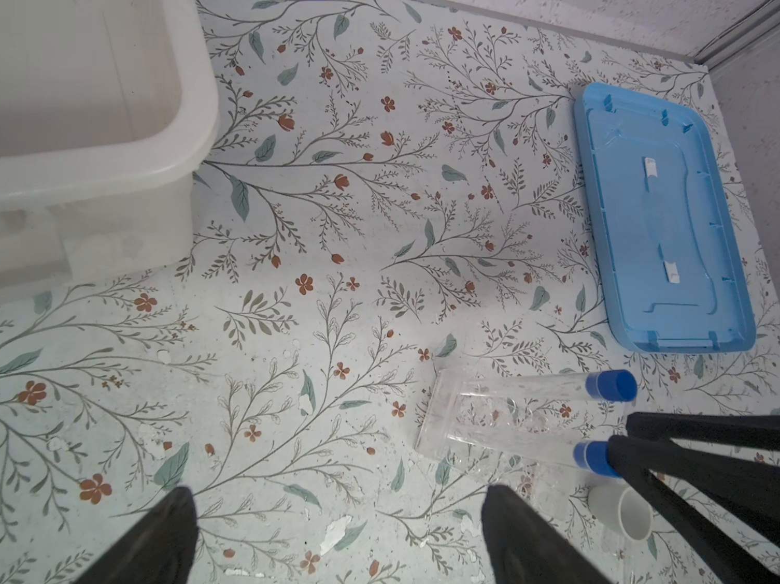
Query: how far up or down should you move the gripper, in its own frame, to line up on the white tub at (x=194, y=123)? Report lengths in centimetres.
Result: Up 9 centimetres.
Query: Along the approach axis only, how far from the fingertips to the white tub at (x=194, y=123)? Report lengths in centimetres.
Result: 9 centimetres.
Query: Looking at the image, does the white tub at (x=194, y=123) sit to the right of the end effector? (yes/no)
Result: No.
